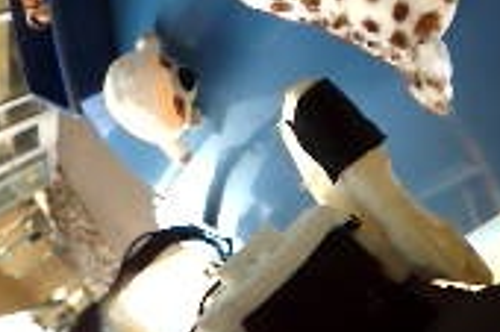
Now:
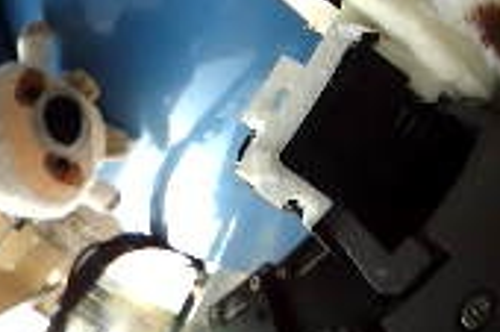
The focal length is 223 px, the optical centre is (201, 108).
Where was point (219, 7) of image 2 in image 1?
[275, 37]
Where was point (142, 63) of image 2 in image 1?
[226, 67]
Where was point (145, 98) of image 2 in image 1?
[223, 90]
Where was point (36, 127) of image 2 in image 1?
[175, 86]
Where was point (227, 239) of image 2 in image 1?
[264, 212]
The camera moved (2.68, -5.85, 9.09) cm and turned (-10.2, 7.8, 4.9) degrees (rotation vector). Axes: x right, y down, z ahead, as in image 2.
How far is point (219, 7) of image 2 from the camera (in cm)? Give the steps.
In image 1: (275, 37)
Lens distortion: too large to triangulate
Depth ≈ 9.8 cm
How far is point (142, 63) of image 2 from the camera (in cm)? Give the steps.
In image 1: (226, 67)
Lens distortion: small
With the camera's turn undone = (226, 67) rotated by (10.2, -7.8, -4.9) degrees = (190, 24)
Shift in x = 190 - 142 = 48 px
Pixels from centre = 190 - 201 = -11 px
Depth = (focal length * move right - pixels from centre * move ahead) / shift = (223 * 2.68 - (-11) * 9.09) / 48 = (597.64 - (-99.99)) / 48 = 697.63 / 48 = 14.5 cm
